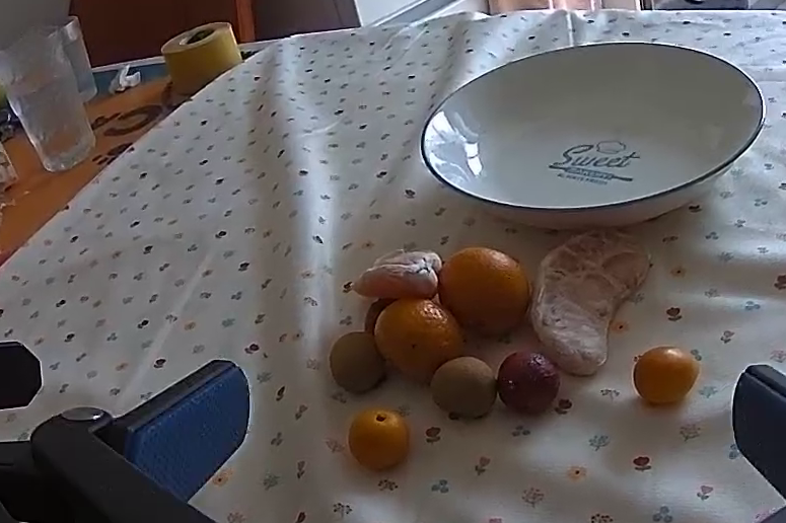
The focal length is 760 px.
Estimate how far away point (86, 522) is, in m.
0.068
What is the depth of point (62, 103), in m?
0.619
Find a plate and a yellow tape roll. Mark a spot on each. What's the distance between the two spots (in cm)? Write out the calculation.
Plate: pixel (467, 127), depth ≈ 48.1 cm
Yellow tape roll: pixel (200, 51), depth ≈ 71.2 cm
Offset across the image ≈ 29.2 cm
Depth offset = 71.2 − 48.1 = 23.1 cm
Distance = √(offset across the image² + depth offset²) = √(29.2² + 23.1²) = 37.2 cm
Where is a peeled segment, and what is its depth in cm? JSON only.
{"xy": [401, 277], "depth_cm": 33.1}
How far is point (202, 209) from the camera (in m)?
0.499
